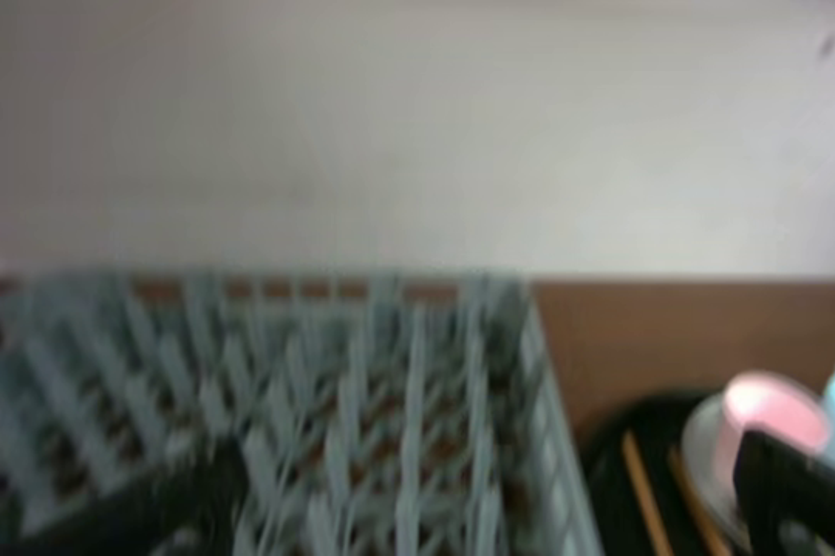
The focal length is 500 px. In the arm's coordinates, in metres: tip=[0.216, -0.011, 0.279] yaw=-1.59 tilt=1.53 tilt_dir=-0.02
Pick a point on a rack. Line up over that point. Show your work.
Rack: at (354, 403)
Where the gripper would land: below the image
Offset right in the image ~ -0.104 m
Offset up in the image ~ 0.264 m
Image right, in the arm's axes = (cos(yaw), sin(yaw)) = (cos(-1.59), sin(-1.59)) = (-0.019, -1.000)
Image up, in the arm's axes = (-sin(yaw), cos(yaw)) = (1.000, -0.019)
Move = offset right * image right + offset up * image up = -0.104 * (-0.019, -1.000) + 0.264 * (1.000, -0.019) = (0.266, 0.099) m
Target = tip + move = (0.216, -0.011) + (0.266, 0.099) = (0.482, 0.088) m
Length of the move = sqrt(0.266**2 + 0.099**2) = 0.284 m
Lined up before the move (within 0.02 m)? 0.284 >= 0.02, so no
